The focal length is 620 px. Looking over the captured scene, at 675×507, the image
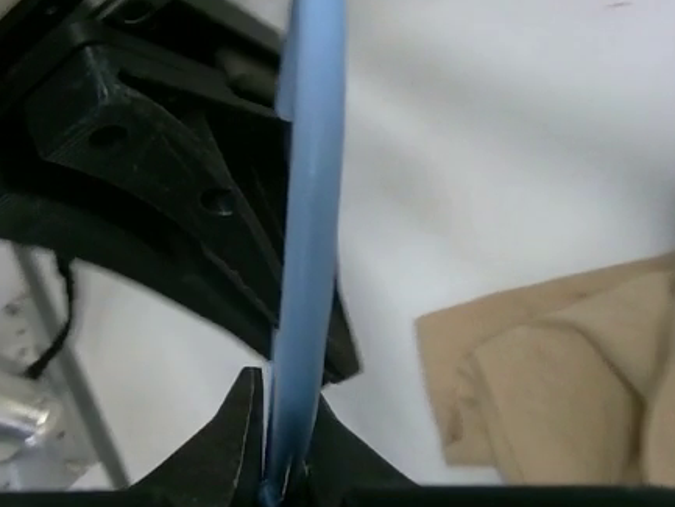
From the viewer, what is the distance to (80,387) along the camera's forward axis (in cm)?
46.6

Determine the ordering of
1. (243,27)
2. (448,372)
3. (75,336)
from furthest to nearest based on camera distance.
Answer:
(75,336)
(448,372)
(243,27)

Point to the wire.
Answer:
(306,208)

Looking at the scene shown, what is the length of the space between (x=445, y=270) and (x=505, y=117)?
11.8 centimetres

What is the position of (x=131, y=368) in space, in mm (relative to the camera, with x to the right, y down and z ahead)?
(-158, 89, 455)

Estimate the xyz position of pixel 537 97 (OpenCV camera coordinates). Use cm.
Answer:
(13.2, -10.3, 42.8)

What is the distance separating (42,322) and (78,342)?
0.046 m

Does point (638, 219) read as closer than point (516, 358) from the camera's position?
No

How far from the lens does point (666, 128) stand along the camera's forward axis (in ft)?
1.255

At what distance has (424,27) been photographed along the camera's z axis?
0.501 m

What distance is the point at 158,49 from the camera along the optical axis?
128 mm

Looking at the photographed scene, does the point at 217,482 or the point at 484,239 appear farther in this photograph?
the point at 484,239

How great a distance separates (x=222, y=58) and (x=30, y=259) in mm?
491

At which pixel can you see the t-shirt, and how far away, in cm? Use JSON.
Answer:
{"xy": [618, 364], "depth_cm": 28.8}

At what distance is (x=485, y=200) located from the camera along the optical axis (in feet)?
1.334

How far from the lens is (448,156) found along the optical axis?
434 millimetres

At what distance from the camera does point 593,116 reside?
405mm

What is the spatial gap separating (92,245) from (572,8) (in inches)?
16.20

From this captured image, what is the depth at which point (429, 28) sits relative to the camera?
19.60 inches
